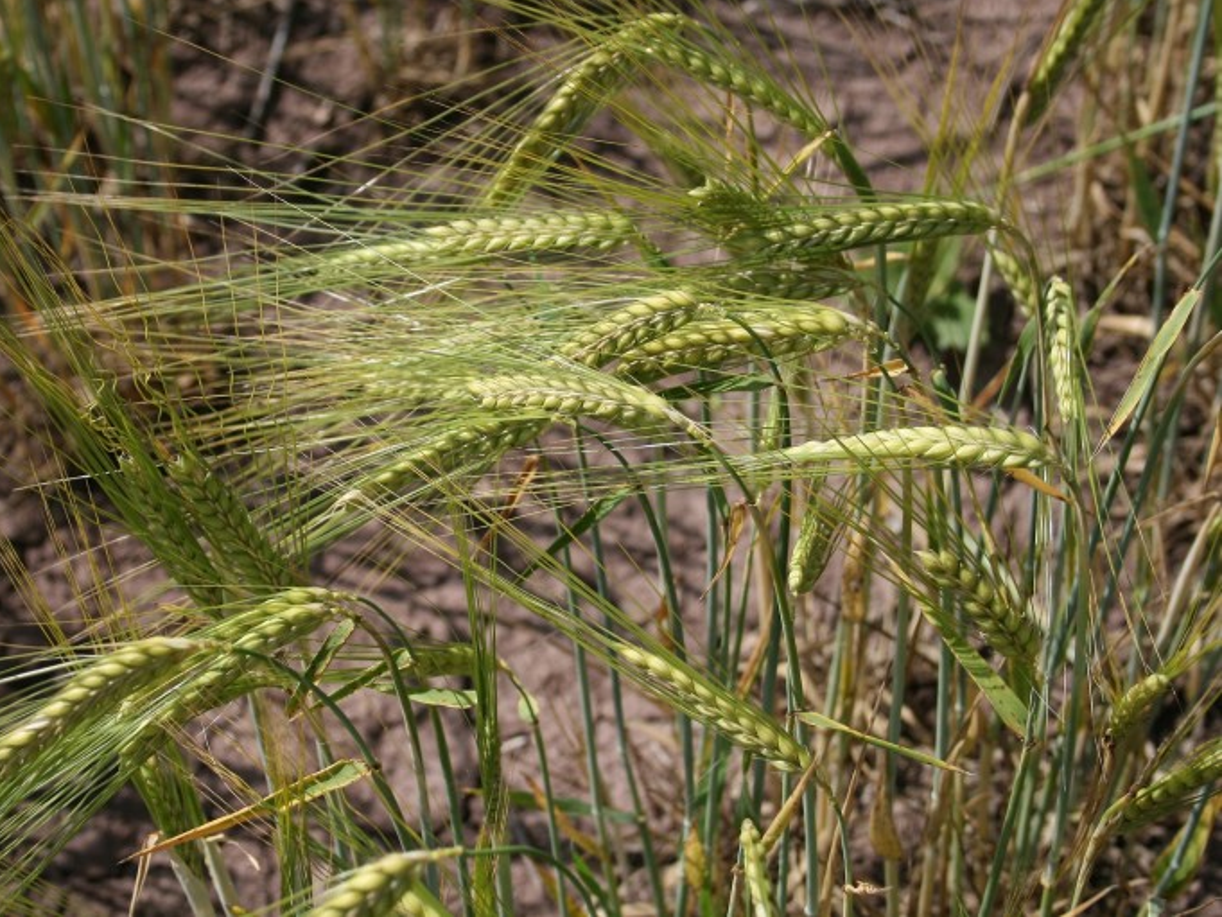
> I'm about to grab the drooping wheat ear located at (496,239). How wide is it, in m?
around 0.010 m
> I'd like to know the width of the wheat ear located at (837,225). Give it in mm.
around 11 mm
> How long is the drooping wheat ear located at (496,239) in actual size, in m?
around 0.087 m
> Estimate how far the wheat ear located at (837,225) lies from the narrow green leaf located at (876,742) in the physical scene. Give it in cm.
around 14.4 cm
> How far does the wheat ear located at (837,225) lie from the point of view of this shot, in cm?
around 66.9 cm
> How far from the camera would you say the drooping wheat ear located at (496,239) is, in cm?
around 67.8 cm
